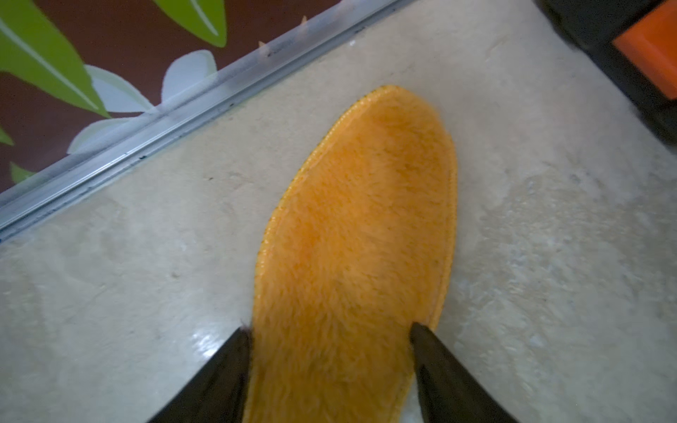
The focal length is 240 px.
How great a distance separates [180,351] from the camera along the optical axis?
9.5 centimetres

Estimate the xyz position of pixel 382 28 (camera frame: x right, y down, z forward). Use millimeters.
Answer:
(24, -88, 125)

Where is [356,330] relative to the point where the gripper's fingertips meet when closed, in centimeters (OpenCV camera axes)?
(0.8, -0.6, -0.4)

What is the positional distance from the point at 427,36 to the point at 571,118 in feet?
0.276

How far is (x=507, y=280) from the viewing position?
107 millimetres

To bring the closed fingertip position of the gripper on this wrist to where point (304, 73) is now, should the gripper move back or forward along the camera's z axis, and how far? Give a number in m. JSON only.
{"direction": "forward", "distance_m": 0.023}

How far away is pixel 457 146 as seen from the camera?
0.116 metres

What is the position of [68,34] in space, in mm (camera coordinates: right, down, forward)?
(-116, -70, 103)

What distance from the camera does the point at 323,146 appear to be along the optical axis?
0.106 meters

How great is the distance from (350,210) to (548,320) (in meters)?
0.100

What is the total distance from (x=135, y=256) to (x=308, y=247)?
0.242ft

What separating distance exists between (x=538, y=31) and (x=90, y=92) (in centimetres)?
24.4

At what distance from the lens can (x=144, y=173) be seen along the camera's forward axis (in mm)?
106

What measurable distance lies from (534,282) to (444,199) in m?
0.055

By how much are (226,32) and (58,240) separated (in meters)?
0.130

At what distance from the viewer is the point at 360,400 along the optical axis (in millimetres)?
88

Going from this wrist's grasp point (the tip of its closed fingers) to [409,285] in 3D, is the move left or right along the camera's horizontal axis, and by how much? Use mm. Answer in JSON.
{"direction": "right", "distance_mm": 30}

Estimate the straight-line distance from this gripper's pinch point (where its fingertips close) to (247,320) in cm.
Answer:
3.7

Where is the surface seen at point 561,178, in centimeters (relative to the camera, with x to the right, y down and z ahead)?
(11.1, -1.3, 11.7)

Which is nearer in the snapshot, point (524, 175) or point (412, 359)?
point (412, 359)

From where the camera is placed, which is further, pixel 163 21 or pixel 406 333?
pixel 163 21

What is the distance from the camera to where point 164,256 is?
100 millimetres

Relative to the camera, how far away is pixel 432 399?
3.21 inches

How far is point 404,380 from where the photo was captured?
0.300 ft

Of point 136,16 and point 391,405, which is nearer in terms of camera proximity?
point 391,405
